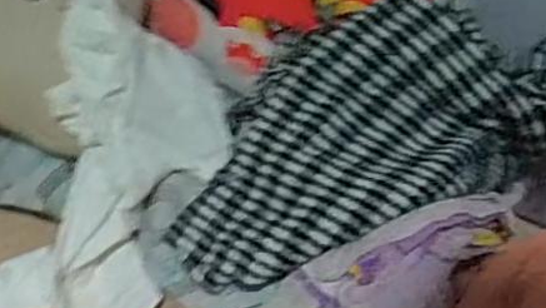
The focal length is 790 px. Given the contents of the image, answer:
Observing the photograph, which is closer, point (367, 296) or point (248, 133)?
point (367, 296)

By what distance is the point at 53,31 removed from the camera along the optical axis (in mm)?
811

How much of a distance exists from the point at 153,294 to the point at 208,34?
0.967 feet

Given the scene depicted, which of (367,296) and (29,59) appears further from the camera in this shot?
(29,59)

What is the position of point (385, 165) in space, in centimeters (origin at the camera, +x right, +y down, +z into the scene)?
(9.9, 1.0, 69.0)

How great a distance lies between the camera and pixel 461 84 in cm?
70.2

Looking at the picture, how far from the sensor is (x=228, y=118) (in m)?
0.807

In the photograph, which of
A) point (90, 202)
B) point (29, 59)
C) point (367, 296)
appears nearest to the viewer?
point (367, 296)

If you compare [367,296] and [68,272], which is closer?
[367,296]

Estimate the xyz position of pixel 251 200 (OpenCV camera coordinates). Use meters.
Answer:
(-0.020, 0.044, 0.730)

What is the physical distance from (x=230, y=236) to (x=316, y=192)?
92 mm

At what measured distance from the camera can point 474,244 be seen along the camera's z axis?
2.307ft

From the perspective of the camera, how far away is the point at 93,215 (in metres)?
0.737

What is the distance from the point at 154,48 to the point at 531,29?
361mm

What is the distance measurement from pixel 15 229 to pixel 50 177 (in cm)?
9.3

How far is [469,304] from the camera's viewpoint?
731 millimetres

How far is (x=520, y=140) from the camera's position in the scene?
726 millimetres

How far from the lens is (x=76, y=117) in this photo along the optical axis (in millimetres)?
757

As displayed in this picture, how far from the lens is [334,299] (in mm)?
654

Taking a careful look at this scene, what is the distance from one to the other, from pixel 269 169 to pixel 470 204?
0.183 metres

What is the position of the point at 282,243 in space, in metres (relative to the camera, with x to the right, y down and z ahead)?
(0.008, 0.076, 0.666)

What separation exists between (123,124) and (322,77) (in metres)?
0.192

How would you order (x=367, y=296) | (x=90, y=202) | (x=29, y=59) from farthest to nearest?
(x=29, y=59) > (x=90, y=202) > (x=367, y=296)
